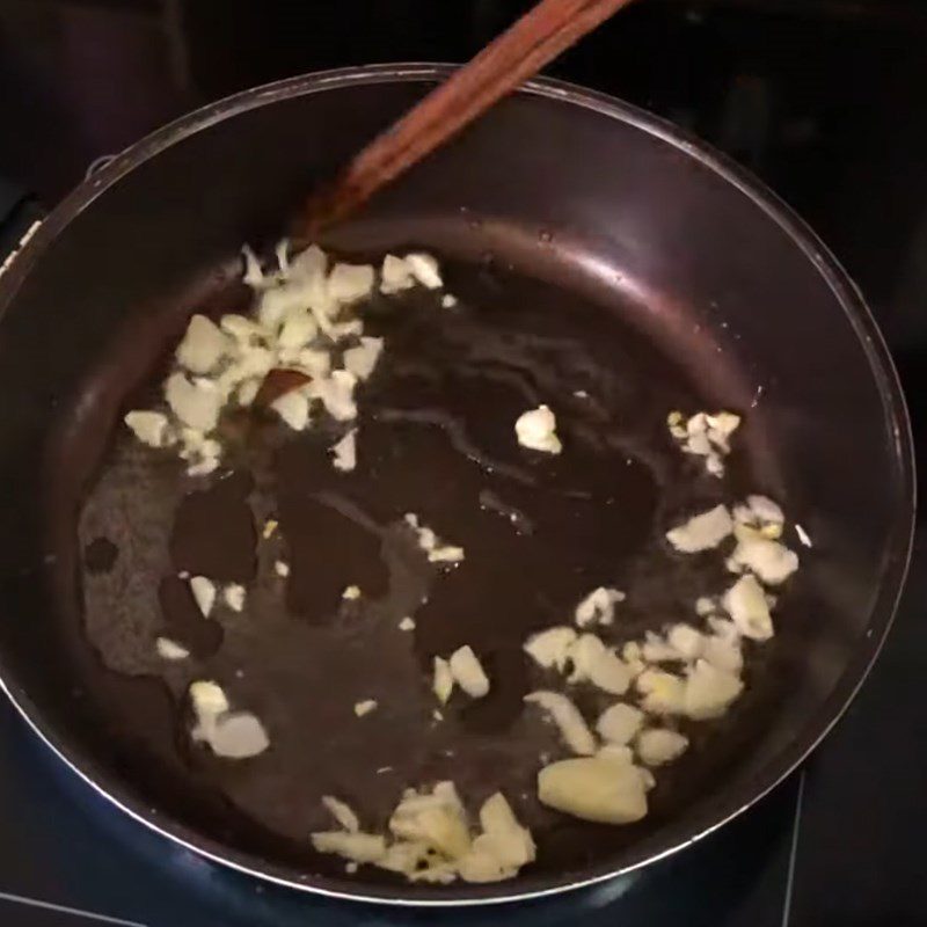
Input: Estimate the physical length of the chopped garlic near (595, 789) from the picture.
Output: 27 millimetres
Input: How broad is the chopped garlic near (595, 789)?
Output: 17 millimetres
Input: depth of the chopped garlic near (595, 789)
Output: 554 millimetres
